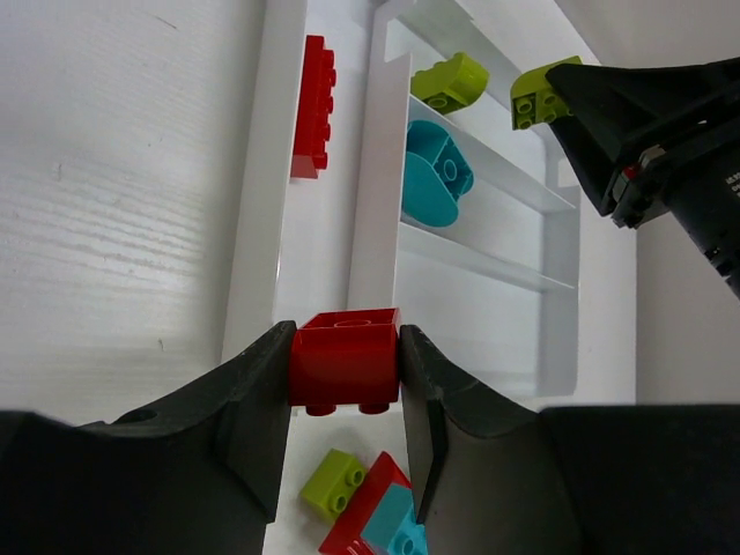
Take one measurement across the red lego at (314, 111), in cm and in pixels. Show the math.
True size ≈ 6.9 cm
Opposite edges: (307, 177), (323, 37)
Size in pixels = √((323 − 307)² + (177 − 37)²) = 141 px
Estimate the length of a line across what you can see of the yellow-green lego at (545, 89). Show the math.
True size ≈ 3.5 cm
Opposite edges: (538, 68), (555, 119)
Size in pixels = √((555 − 538)² + (119 − 68)²) = 54 px
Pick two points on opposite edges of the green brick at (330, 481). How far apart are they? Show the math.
True size ≈ 2.4 cm
Opposite edges: (316, 471), (350, 496)
Size in pixels = √((350 − 316)² + (496 − 471)²) = 42 px
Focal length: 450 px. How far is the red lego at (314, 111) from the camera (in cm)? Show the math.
Depth = focal length × true size / size in pixels = 450 × 6.9 / 141 = 22.0 cm
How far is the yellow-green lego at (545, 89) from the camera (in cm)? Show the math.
Depth = focal length × true size / size in pixels = 450 × 3.5 / 54 = 29.2 cm
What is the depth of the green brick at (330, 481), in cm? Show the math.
Depth = focal length × true size / size in pixels = 450 × 2.4 / 42 = 25.7 cm
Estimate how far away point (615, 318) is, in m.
0.610
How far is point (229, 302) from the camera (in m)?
0.219
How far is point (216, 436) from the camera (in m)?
0.068
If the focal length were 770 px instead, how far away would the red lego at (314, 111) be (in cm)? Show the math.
Depth = focal length × true size / size in pixels = 770 × 6.9 / 141 = 37.7 cm
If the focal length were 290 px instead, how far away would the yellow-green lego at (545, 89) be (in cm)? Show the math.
Depth = focal length × true size / size in pixels = 290 × 3.5 / 54 = 18.8 cm
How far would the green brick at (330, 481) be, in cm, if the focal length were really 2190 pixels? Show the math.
Depth = focal length × true size / size in pixels = 2190 × 2.4 / 42 = 125.1 cm
